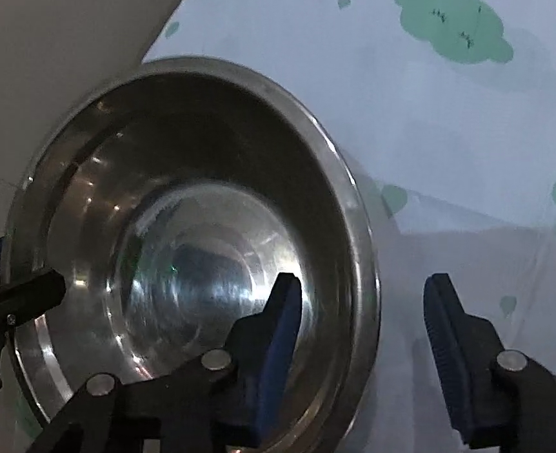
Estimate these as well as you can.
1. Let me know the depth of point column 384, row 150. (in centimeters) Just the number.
17.0
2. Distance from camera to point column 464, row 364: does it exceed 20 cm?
no
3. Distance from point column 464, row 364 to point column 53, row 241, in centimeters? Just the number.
18.6
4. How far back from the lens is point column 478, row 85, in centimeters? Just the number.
15.8
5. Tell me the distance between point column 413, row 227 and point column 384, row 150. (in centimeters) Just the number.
3.7
